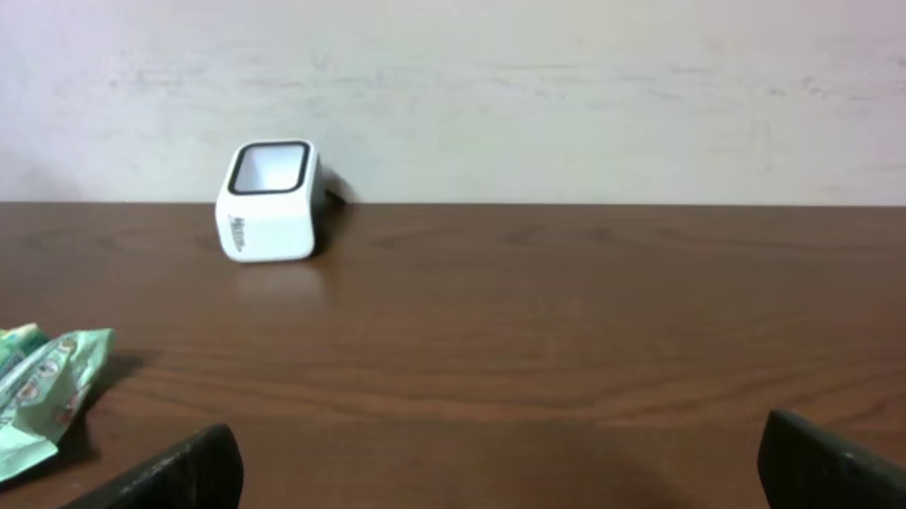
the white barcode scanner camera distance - 0.47 m
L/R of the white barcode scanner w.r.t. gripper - left
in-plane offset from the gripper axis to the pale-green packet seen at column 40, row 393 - left by 0.27 m and down by 0.12 m
